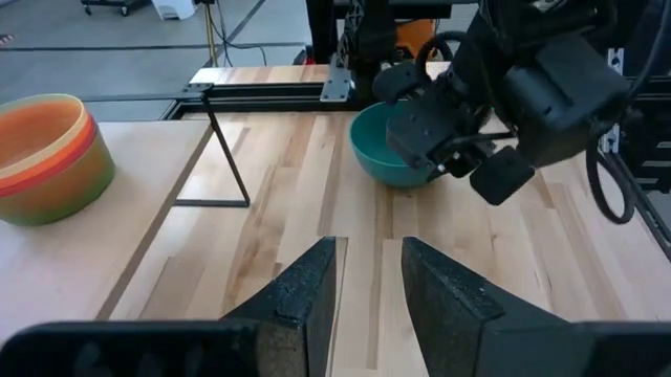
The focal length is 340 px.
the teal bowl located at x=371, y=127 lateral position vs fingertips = 4 cm right
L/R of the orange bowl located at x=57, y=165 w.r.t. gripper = left
